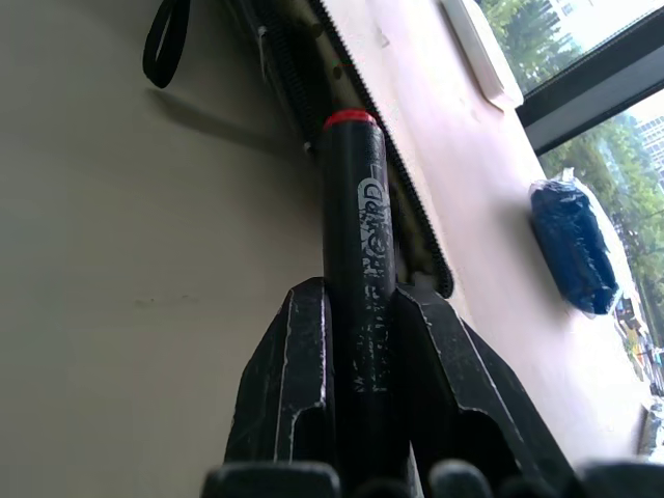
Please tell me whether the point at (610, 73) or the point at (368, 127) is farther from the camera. the point at (610, 73)
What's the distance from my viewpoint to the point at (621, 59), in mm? roughly 880 mm
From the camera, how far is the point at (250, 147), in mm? roughly 173 mm
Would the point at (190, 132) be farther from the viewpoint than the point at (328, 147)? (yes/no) yes
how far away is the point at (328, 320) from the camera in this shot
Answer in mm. roughly 79 mm
